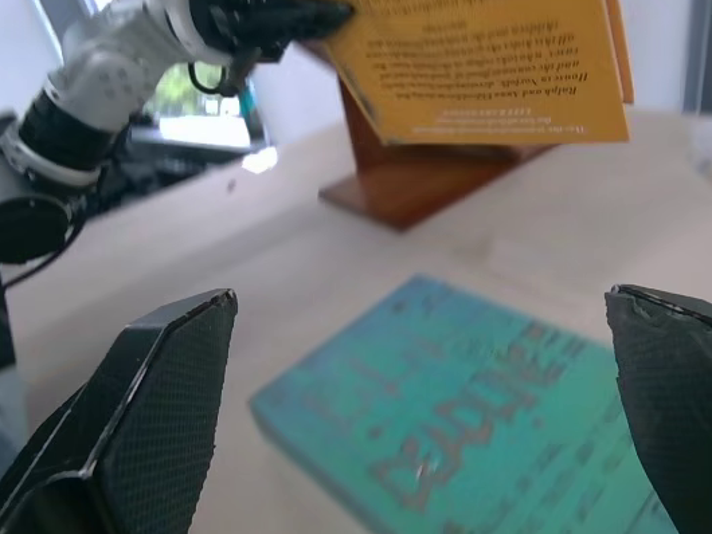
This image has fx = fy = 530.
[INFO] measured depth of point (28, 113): 37.4 centimeters
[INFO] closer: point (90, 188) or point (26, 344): point (90, 188)
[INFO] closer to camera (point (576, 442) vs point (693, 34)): point (576, 442)
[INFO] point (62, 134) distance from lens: 37.1 centimeters
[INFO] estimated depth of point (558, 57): 25.7 centimeters
